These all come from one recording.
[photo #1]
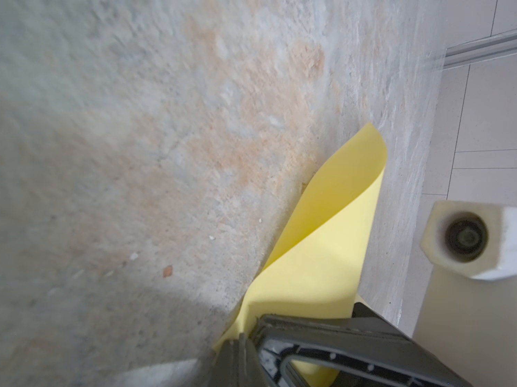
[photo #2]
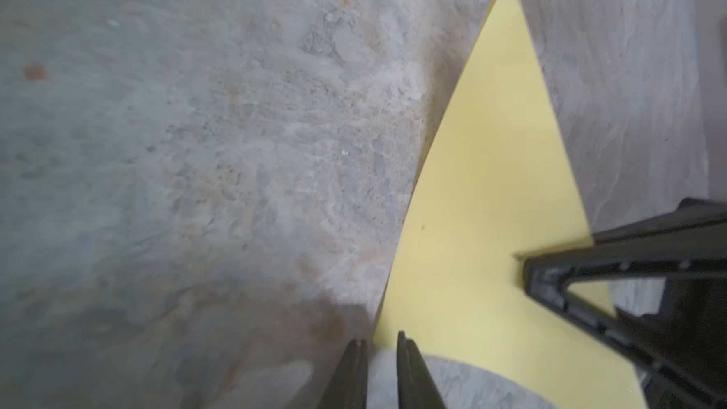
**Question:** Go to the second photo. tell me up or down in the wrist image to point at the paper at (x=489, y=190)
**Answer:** up

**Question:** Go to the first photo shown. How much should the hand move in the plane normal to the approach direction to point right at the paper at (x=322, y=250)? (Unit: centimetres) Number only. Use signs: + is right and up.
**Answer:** 3.7, 2.8

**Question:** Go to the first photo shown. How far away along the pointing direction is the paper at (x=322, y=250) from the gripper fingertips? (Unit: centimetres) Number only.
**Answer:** 2.4

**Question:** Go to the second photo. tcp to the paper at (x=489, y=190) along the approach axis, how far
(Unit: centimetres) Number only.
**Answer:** 4.5

